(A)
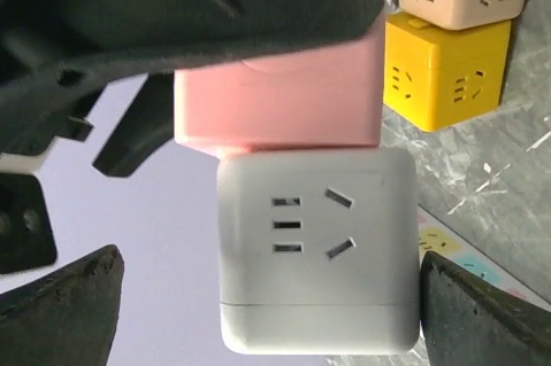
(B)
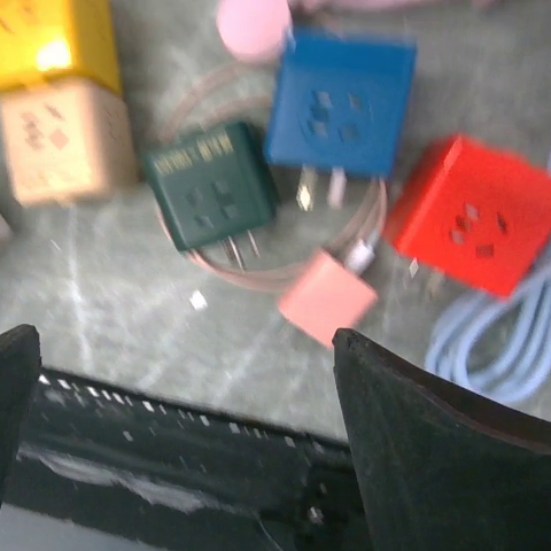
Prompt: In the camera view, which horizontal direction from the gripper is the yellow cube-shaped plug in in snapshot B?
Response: left

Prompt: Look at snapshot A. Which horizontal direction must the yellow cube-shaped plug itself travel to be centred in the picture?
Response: left

